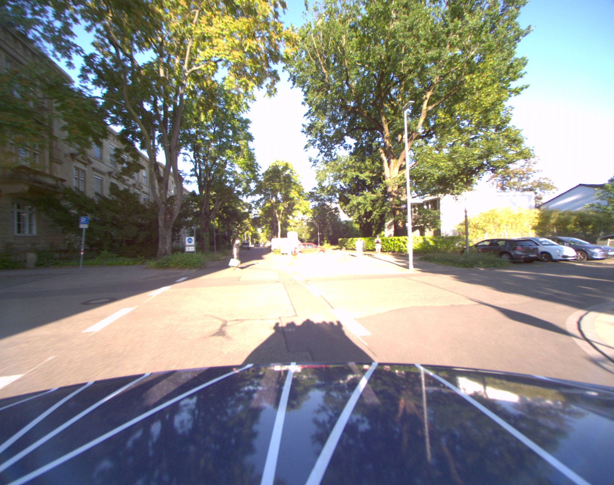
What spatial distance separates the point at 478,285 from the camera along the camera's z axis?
9.04 metres

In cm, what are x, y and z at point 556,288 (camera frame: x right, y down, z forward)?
(796, 148, 827)

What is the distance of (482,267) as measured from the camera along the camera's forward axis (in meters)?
13.2

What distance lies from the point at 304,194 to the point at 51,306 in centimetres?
2514

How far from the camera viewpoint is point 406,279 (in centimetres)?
1052

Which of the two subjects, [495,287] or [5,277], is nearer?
[495,287]

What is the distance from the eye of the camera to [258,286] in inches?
364

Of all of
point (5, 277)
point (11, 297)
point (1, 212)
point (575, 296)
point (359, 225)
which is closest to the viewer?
point (575, 296)

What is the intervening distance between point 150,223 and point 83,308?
695 inches

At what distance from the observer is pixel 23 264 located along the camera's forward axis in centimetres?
1534

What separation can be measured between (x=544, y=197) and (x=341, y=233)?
122 ft

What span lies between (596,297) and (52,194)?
94.6 feet

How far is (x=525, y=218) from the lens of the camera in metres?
21.7

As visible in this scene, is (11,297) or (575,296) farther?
(11,297)

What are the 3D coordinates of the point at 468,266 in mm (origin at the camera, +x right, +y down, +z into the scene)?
(8378, 1254, 13217)

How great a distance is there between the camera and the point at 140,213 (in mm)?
17832

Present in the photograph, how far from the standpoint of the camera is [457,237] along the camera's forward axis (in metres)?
20.6

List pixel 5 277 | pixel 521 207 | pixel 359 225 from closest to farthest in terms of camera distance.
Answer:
pixel 5 277 → pixel 521 207 → pixel 359 225

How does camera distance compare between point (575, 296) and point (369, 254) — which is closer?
point (575, 296)

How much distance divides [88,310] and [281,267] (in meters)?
11.9

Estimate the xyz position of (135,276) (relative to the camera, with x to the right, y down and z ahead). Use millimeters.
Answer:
(-9384, 1877, 12606)

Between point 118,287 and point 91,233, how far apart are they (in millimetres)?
10841

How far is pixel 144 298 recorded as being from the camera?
723cm
